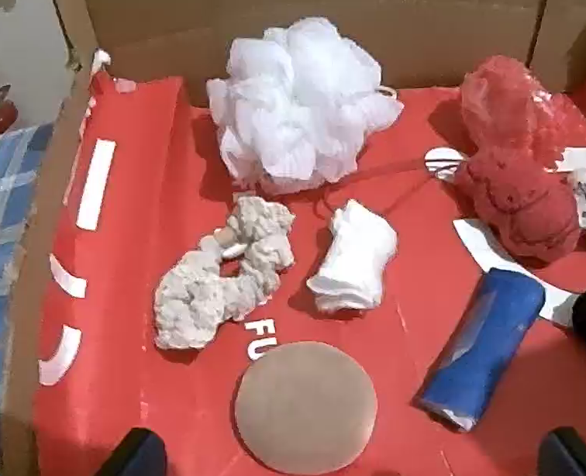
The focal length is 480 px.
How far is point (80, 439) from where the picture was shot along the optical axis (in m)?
0.157

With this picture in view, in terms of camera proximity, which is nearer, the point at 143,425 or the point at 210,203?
the point at 143,425

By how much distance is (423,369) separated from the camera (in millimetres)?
187

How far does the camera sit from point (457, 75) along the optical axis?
302 mm

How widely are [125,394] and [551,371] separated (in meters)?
0.181

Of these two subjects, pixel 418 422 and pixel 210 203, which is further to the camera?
pixel 210 203

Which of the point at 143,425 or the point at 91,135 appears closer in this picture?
the point at 143,425

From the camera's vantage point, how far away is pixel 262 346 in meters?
0.199

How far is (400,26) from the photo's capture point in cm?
27.1

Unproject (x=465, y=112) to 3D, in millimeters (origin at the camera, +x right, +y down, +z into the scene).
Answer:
(98, -76, 259)

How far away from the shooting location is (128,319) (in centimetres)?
19.2

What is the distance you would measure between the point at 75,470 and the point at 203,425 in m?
0.056

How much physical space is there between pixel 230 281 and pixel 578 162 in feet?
0.764

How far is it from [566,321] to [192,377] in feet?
0.568

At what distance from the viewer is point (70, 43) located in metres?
0.215

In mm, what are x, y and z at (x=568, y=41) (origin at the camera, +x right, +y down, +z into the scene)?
(188, -147, 277)

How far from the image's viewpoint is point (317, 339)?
7.84 inches
